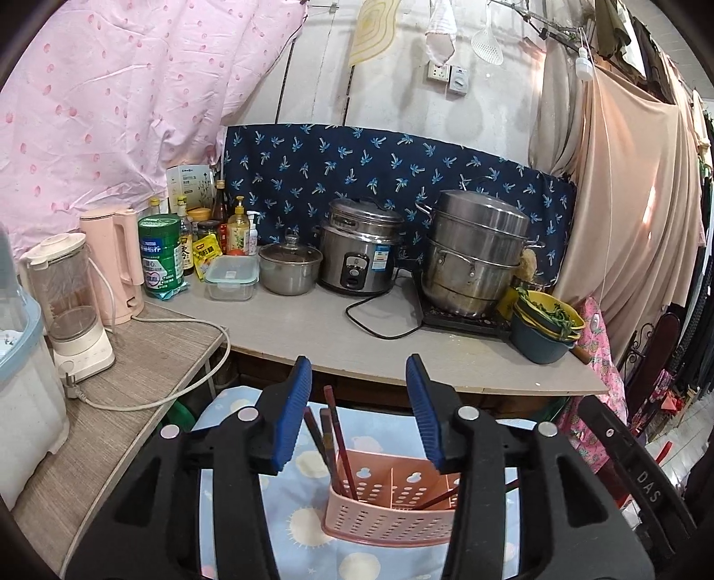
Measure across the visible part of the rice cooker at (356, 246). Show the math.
Real span ≈ 22.7 cm
Edge pixels: (320, 240), (397, 253)
Span in pixels = √((397 − 320)² + (253 − 240)²) = 78 px
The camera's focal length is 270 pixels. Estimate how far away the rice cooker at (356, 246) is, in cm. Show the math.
Depth = focal length × real span ÷ span in pixels = 270 × 22.7 ÷ 78 = 78.6 cm
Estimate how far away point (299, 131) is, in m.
0.877
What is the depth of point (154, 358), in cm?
38.7
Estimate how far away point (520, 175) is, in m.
0.860
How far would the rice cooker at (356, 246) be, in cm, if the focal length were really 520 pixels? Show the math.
Depth = focal length × real span ÷ span in pixels = 520 × 22.7 ÷ 78 = 151.3 cm
